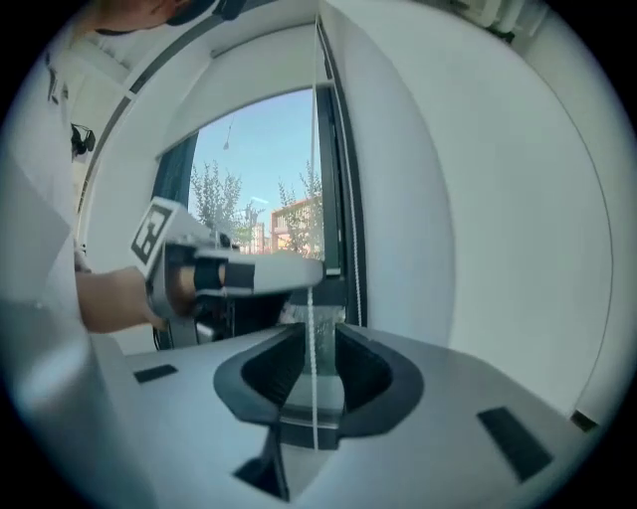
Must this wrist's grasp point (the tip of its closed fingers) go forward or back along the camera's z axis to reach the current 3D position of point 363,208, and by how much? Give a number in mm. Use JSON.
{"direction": "forward", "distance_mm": 170}

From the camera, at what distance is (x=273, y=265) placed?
106 millimetres

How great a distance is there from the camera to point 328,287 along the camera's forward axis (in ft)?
1.079

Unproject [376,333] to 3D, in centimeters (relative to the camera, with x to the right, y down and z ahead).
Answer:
(3.5, 5.0, 8.2)

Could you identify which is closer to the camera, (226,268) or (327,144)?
(226,268)

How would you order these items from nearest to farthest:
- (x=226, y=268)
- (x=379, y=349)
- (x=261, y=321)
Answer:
(x=379, y=349), (x=226, y=268), (x=261, y=321)

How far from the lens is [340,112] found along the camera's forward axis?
0.294 metres

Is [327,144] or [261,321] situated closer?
[261,321]

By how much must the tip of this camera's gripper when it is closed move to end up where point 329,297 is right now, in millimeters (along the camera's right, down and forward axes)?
(31, 50, 222)

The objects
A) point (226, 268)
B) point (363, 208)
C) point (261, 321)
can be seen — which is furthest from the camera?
point (363, 208)

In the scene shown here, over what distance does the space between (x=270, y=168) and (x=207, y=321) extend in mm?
480

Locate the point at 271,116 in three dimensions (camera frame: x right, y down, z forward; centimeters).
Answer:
(-17.8, -50.0, 43.1)

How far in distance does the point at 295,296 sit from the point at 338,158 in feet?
1.126

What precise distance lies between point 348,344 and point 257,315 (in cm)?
9.7

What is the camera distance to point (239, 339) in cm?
6.7

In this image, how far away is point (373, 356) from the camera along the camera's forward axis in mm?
62

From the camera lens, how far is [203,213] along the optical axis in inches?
19.82

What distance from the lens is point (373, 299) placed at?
0.810 feet

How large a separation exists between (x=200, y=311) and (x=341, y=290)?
0.883 ft

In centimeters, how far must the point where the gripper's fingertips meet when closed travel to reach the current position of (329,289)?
22.6

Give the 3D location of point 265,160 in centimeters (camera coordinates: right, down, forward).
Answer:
(-18.2, -30.8, 44.6)

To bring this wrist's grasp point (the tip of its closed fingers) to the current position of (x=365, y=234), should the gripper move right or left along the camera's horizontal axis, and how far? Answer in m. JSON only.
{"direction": "right", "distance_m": 0.094}

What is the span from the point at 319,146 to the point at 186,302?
0.410 meters

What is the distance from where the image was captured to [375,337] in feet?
0.255

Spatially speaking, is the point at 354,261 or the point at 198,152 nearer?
the point at 354,261

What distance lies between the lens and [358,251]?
0.277 metres

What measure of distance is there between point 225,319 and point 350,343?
12.6 centimetres
